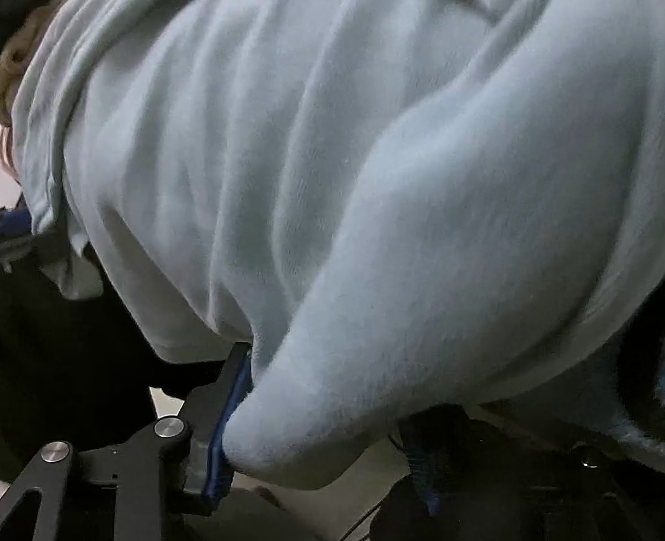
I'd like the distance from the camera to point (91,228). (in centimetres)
Roughly 12.8 centimetres.
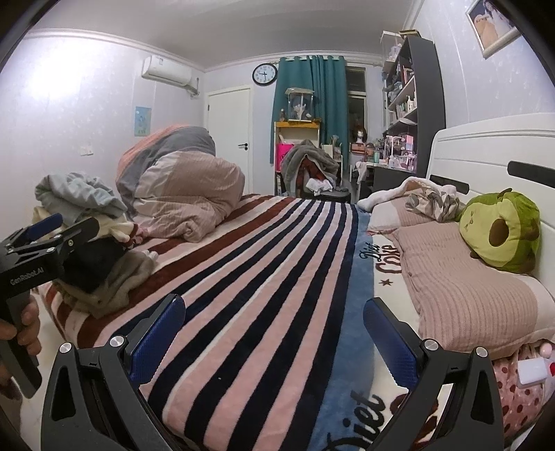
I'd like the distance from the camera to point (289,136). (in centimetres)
Roughly 285.7 centimetres.
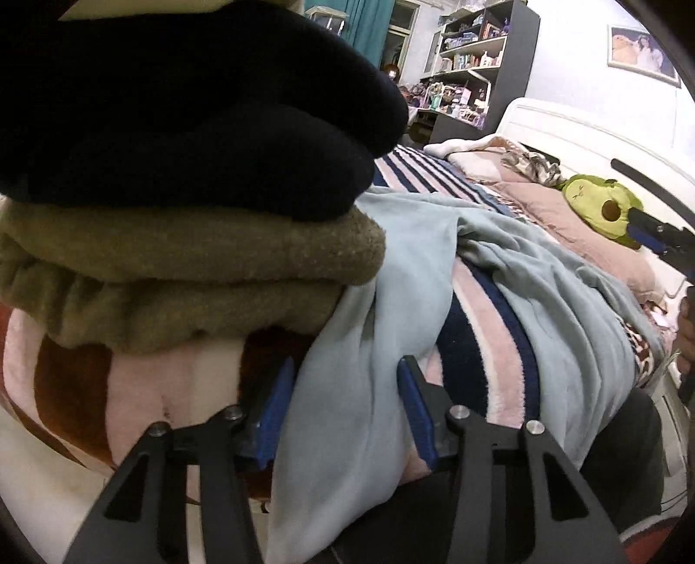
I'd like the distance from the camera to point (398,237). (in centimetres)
Roughly 20.9 centimetres.
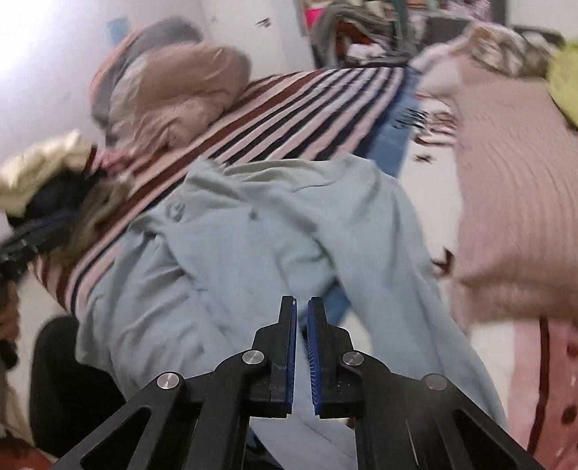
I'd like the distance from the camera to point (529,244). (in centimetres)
Roughly 15.4 centimetres.
